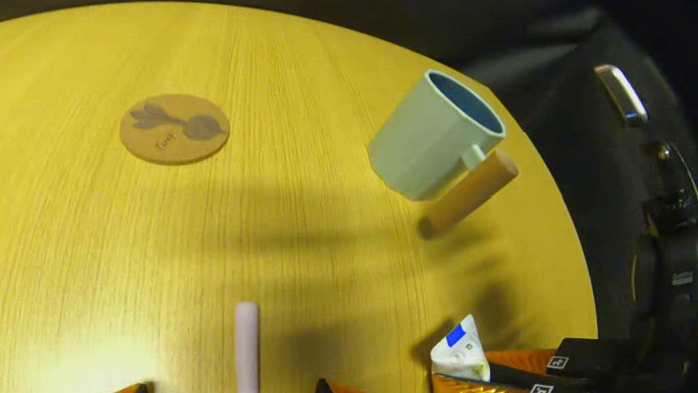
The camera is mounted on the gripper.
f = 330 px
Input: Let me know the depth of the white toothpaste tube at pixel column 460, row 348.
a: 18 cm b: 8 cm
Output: a: 18 cm
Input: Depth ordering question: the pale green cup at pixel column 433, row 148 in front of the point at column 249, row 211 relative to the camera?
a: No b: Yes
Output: a: No
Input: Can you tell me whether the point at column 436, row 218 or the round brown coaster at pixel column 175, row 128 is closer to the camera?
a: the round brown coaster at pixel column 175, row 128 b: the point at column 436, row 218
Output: a: the round brown coaster at pixel column 175, row 128
